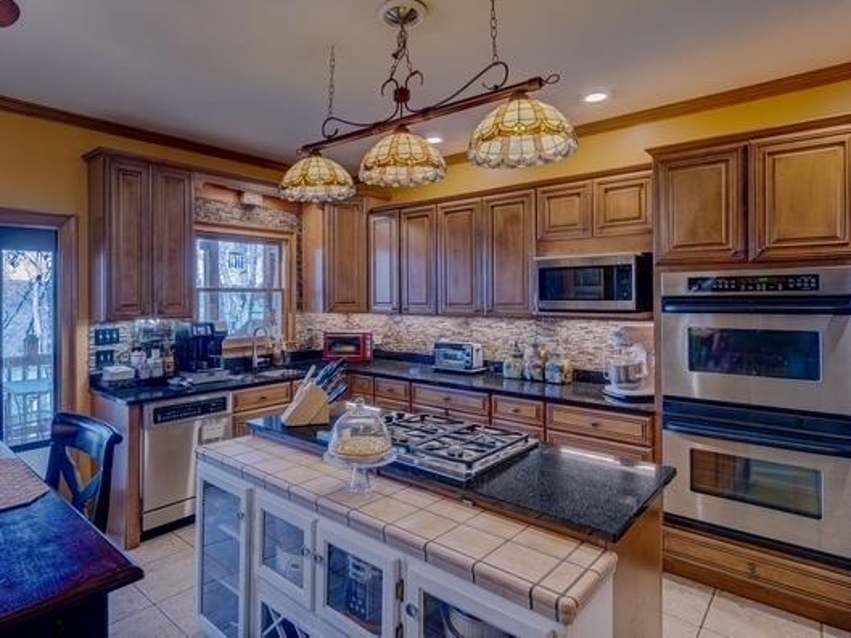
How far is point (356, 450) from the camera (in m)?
1.816
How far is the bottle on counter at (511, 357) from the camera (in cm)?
409.0
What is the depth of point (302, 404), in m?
2.488
